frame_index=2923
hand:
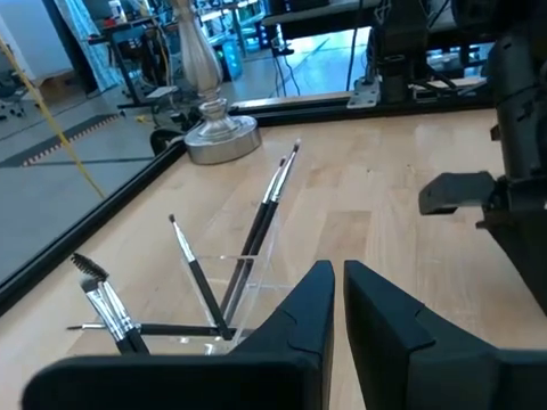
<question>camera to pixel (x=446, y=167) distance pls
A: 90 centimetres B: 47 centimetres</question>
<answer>B</answer>
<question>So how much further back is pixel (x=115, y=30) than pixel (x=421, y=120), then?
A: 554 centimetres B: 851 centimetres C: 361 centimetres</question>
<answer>C</answer>
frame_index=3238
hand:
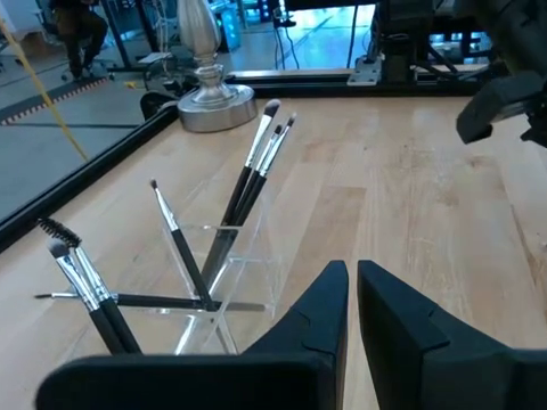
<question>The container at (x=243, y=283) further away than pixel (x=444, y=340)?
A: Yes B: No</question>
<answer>A</answer>
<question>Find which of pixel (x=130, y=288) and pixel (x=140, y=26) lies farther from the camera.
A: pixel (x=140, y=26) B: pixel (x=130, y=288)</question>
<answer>A</answer>
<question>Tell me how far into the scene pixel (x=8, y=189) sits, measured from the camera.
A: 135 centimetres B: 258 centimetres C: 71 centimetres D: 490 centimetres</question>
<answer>B</answer>
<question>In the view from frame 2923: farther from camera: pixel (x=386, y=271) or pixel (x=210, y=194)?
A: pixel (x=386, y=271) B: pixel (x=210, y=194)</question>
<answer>B</answer>
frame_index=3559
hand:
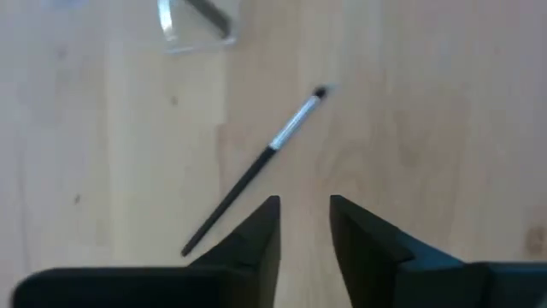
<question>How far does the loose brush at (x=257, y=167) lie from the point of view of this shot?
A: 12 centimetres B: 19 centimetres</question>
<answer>B</answer>
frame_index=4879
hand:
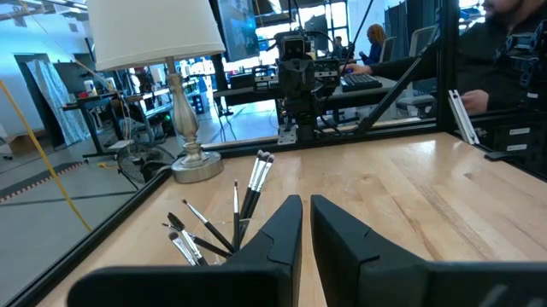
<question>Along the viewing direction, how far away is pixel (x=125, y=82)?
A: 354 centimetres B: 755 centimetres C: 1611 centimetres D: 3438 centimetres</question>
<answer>A</answer>
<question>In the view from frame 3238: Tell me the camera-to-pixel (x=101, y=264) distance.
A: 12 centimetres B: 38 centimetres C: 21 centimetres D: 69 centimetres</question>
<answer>B</answer>
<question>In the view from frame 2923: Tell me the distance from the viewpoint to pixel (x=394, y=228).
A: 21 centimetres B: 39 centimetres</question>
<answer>B</answer>
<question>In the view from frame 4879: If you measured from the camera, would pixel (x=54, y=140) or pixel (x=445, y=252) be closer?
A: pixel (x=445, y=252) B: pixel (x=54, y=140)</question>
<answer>A</answer>
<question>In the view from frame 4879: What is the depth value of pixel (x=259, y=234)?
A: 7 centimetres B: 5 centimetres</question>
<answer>A</answer>
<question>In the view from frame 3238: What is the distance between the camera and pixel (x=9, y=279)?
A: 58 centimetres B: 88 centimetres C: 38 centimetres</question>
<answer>C</answer>
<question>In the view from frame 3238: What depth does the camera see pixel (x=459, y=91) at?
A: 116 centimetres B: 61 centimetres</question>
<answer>B</answer>
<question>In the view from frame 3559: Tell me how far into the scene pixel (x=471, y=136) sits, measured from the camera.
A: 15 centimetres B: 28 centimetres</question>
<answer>A</answer>
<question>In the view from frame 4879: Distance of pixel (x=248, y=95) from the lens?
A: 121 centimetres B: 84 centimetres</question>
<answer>A</answer>
